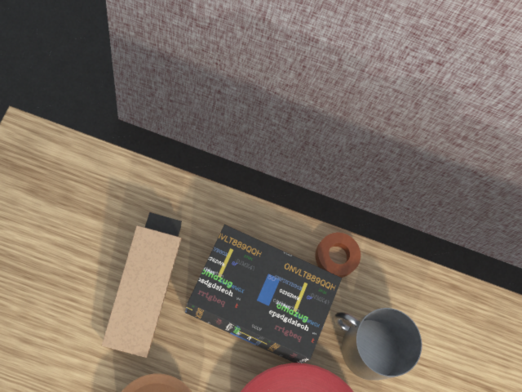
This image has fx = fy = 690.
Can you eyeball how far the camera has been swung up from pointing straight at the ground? 21 deg
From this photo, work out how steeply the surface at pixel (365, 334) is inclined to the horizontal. 0 deg
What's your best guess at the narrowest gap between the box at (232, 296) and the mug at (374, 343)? 1.4 centimeters
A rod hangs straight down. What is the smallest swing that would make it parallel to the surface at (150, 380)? 12 deg
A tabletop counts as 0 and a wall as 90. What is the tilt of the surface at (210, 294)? 0 deg
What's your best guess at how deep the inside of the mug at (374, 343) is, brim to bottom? 8.3 centimeters
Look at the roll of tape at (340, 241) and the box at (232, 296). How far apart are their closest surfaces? 1.9 centimeters
